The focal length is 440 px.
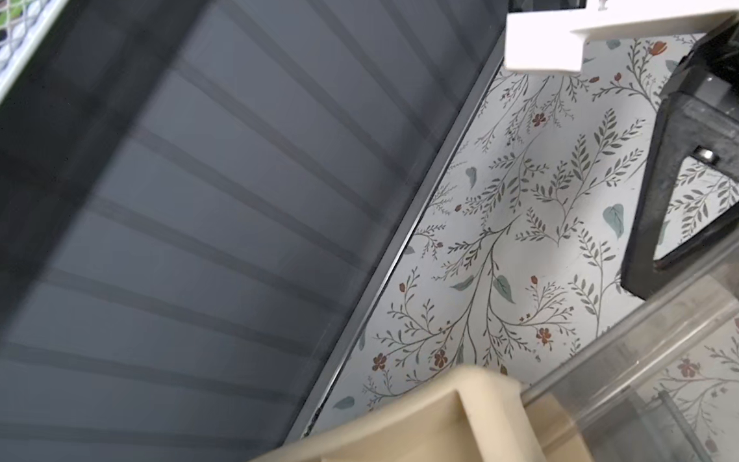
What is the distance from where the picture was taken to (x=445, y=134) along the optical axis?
0.56 metres

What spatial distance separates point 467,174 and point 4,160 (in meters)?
0.38

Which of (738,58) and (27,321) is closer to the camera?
(738,58)

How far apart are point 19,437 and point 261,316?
192 millimetres

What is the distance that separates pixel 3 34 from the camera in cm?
20.8

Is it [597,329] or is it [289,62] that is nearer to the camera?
[597,329]

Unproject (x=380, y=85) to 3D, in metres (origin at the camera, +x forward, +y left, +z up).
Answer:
(0.477, -0.015, 0.143)

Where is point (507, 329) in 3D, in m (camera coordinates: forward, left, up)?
(0.387, -0.129, -0.086)

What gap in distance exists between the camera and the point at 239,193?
0.42 m

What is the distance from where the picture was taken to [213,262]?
42.3 centimetres

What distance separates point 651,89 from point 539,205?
0.480 feet

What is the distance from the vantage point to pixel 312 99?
1.430 feet

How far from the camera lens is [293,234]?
1.524 feet

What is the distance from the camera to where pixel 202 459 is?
475mm

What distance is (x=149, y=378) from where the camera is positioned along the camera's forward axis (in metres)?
0.42

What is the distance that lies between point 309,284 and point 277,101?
7.13 inches

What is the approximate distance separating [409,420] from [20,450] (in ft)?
1.24

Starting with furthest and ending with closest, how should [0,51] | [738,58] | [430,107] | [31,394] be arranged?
[430,107] > [31,394] > [0,51] > [738,58]

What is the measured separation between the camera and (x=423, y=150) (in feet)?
1.77

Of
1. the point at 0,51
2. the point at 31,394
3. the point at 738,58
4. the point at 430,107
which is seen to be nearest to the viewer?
the point at 738,58

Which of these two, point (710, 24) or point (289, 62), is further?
point (289, 62)

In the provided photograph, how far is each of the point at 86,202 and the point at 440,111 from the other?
362 mm

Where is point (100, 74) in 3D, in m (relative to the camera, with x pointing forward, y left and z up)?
(0.338, 0.177, 0.098)
